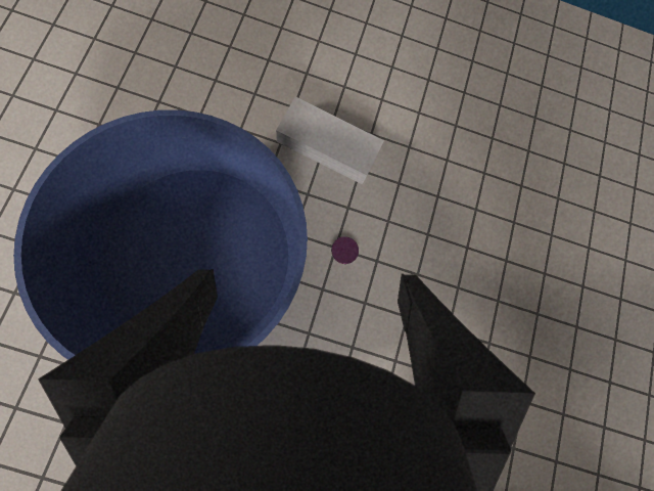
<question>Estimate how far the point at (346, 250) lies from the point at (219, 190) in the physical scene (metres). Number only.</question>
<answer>0.091</answer>
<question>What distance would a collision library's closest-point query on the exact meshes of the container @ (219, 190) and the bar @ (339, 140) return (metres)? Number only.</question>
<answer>0.030</answer>
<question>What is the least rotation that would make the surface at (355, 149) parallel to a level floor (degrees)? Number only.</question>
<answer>0</answer>
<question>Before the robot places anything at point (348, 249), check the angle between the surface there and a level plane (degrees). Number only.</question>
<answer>0</answer>
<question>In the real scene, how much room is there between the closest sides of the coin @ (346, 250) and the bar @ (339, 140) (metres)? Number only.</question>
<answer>0.039</answer>
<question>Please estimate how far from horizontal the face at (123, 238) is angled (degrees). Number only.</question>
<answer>0</answer>
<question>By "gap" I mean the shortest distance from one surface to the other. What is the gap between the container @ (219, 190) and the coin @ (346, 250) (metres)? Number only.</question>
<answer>0.024</answer>
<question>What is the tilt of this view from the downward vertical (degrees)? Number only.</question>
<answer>12</answer>
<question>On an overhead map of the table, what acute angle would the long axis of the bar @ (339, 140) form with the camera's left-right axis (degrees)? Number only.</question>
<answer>26</answer>
